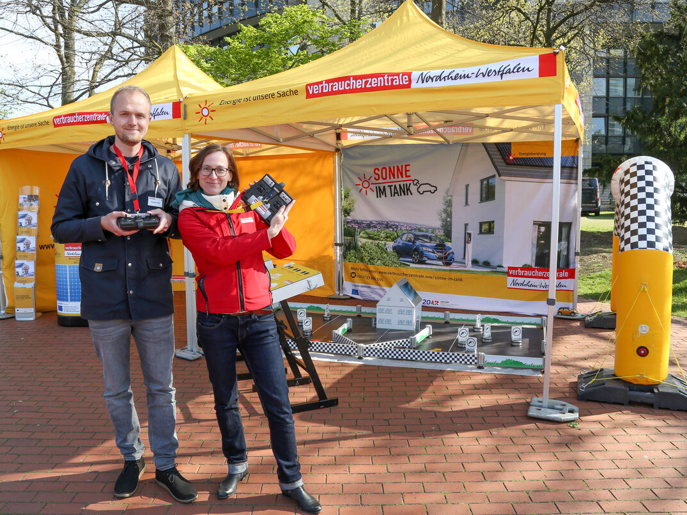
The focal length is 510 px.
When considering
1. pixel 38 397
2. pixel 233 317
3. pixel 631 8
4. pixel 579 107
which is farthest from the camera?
pixel 631 8

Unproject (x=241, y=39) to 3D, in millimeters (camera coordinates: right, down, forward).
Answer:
(-3107, -6615, 15533)

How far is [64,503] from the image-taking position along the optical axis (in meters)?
3.00

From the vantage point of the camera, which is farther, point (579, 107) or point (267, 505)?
point (579, 107)

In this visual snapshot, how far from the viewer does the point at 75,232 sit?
2.64 meters

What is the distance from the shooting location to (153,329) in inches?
114

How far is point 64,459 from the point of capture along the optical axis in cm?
354

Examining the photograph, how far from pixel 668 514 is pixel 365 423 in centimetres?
206

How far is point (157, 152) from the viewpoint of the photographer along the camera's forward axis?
118 inches

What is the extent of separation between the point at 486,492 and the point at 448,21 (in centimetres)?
1605

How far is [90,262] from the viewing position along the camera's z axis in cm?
272

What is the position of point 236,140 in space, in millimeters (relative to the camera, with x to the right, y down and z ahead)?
(-1299, -1420, 6219)

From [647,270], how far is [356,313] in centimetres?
379

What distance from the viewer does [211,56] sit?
14799 millimetres

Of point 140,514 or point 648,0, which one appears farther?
point 648,0

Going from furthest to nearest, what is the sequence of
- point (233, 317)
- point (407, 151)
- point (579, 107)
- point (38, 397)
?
point (407, 151) > point (579, 107) > point (38, 397) > point (233, 317)

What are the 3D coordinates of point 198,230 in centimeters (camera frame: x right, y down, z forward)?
(-75, -14, 266)

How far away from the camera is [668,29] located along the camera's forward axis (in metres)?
11.0

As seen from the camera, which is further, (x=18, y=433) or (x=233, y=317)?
(x=18, y=433)

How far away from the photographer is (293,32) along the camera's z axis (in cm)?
1445

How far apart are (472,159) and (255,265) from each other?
5.78 m

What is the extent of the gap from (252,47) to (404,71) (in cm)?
1208

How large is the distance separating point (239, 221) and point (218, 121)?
9.06 feet
